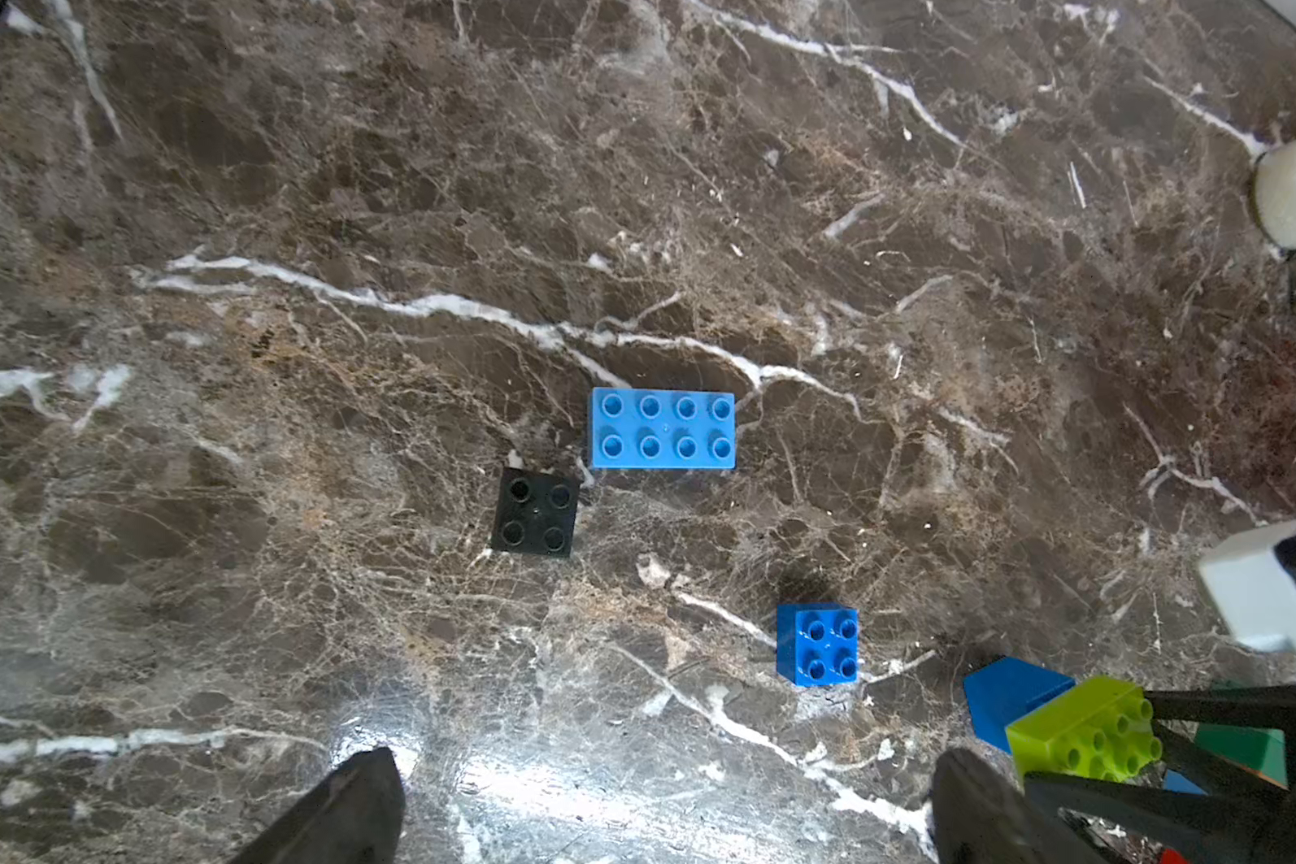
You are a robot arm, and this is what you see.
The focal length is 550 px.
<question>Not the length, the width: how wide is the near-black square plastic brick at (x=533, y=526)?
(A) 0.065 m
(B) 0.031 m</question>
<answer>B</answer>
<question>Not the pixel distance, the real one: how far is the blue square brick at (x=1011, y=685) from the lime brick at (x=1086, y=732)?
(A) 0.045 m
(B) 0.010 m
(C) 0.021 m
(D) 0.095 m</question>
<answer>A</answer>
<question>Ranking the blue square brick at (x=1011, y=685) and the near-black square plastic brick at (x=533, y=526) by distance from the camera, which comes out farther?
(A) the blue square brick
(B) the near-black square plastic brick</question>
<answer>A</answer>
